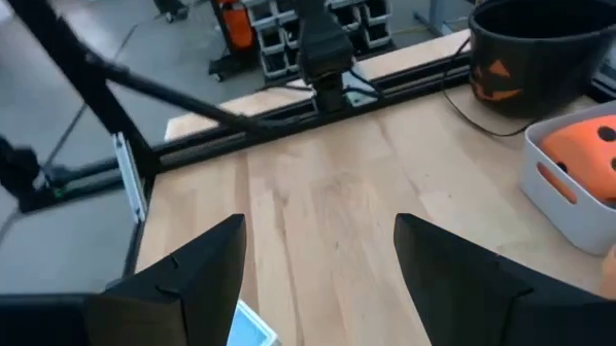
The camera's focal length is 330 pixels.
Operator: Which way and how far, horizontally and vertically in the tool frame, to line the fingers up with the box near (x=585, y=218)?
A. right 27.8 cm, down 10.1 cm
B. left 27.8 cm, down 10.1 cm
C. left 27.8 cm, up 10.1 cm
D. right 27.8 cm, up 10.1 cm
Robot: A.
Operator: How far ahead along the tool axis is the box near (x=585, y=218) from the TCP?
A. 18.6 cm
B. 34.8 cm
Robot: A.
